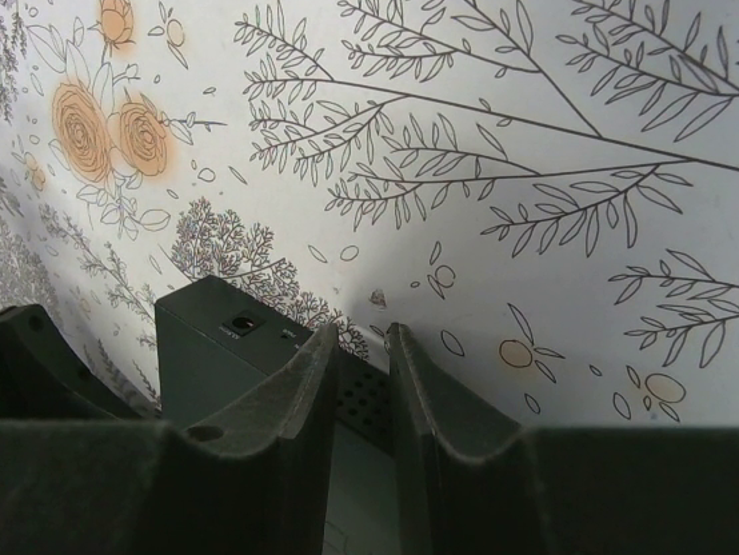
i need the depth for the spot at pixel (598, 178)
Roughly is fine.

About 107 millimeters

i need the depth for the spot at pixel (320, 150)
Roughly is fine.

About 143 millimeters

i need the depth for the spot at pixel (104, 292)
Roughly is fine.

About 243 millimeters

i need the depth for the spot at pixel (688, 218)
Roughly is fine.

About 100 millimeters

